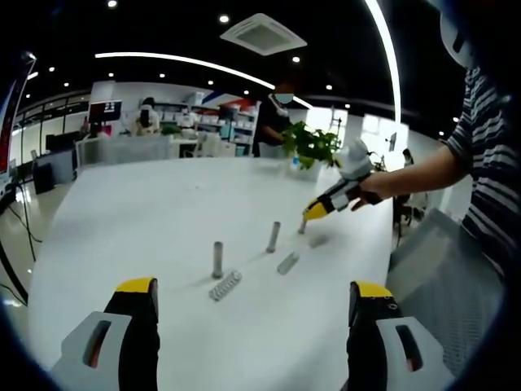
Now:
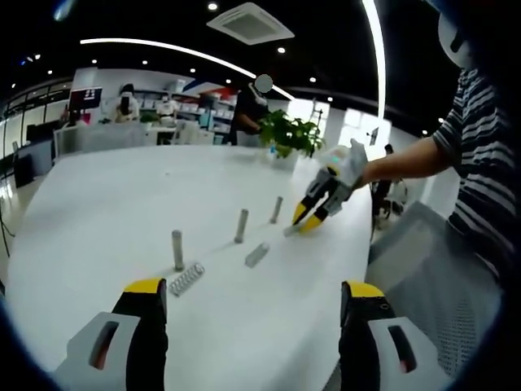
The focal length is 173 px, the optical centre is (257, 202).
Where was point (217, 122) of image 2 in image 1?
[238, 133]
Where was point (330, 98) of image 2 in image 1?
[347, 105]
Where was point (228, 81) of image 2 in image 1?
[246, 92]
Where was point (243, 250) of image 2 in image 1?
[275, 259]
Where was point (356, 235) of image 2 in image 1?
[378, 242]
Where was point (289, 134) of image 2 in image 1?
[311, 146]
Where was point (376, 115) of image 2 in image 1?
[393, 119]
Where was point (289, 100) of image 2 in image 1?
[307, 109]
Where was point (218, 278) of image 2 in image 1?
[254, 285]
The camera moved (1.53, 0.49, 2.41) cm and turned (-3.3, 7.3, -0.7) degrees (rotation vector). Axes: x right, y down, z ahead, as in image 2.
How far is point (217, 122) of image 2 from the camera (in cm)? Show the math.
Same point in image 1: (238, 133)
Lens distortion: too large to triangulate
Estimated depth: about 418.7 cm
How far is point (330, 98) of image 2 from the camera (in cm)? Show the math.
Same point in image 1: (347, 105)
Lens distortion: too large to triangulate
Estimated depth: about 404.0 cm
